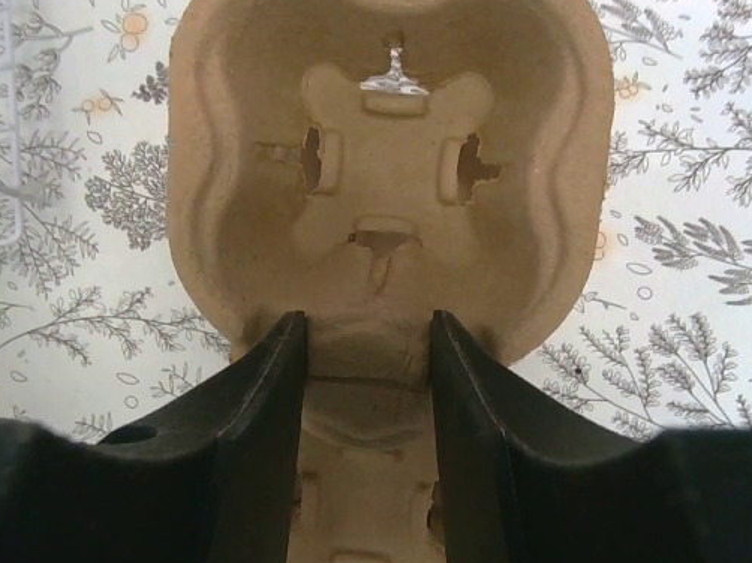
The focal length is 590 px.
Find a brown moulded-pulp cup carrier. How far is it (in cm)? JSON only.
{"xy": [390, 111], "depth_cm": 17.4}
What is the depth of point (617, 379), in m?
0.265
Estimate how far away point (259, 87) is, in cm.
15.2
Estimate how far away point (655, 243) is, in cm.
26.9
